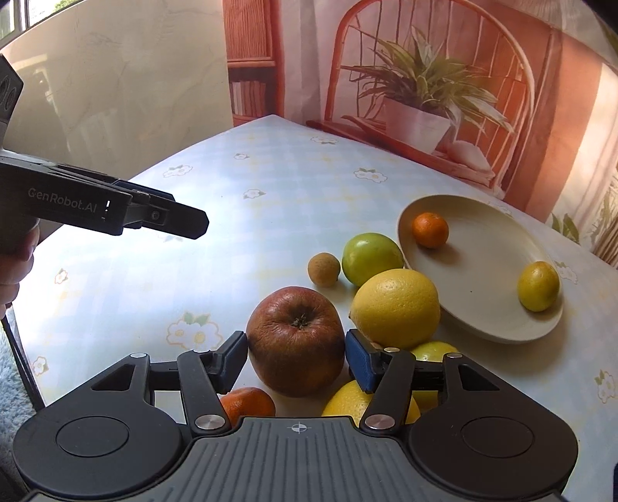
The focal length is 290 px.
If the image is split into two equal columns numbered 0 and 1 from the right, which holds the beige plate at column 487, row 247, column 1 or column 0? column 0
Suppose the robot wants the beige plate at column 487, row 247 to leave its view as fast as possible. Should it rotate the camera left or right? left
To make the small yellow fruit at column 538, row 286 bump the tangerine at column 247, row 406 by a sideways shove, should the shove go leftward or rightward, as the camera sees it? leftward
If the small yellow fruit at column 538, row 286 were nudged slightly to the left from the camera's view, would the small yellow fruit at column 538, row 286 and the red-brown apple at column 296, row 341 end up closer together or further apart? closer together
